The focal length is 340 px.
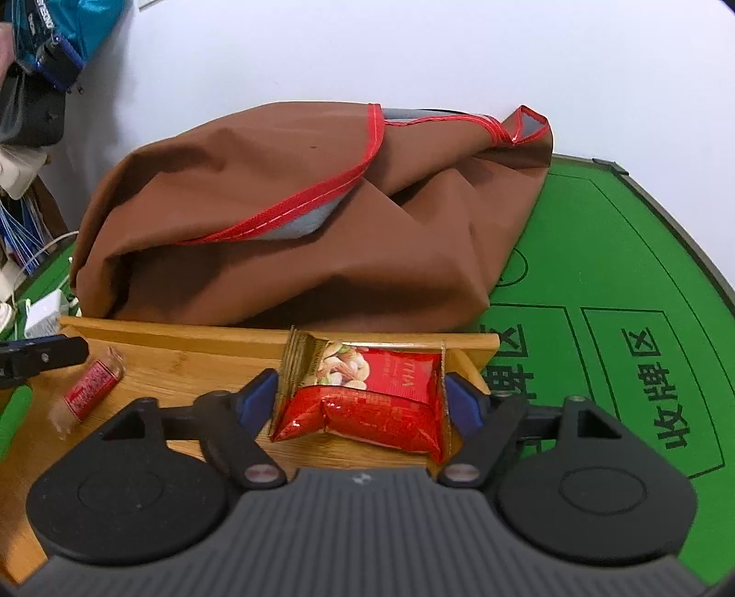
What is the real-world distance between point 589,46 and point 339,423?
27.04 inches

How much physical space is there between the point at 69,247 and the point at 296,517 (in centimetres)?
63.7

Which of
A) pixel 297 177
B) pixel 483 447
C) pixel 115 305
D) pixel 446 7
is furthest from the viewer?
pixel 446 7

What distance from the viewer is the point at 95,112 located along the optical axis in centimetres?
59.7

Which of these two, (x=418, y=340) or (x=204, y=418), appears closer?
(x=204, y=418)

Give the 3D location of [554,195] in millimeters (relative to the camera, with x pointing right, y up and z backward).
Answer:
(260, 132, -399)

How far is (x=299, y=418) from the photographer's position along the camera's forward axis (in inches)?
4.99

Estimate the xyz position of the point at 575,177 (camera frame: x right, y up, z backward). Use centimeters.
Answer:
(34.2, 18.5, -45.2)

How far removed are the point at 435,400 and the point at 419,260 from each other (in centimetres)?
8.0

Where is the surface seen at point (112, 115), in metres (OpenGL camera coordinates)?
(-0.630, 0.446, -0.604)

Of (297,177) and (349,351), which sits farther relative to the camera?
(297,177)

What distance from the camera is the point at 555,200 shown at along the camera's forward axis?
0.385 m

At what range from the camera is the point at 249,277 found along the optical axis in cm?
20.2

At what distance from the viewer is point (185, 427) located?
0.265 feet

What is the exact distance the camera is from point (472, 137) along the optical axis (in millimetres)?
280

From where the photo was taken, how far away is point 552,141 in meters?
0.436

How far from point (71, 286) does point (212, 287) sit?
0.177 metres

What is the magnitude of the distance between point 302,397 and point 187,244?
123mm

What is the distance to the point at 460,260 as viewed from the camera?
185 mm

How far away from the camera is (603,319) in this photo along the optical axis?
0.227 metres

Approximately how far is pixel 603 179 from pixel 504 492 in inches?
23.52

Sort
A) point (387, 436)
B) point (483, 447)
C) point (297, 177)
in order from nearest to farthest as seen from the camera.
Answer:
point (483, 447) → point (387, 436) → point (297, 177)

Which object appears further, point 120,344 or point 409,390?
point 120,344
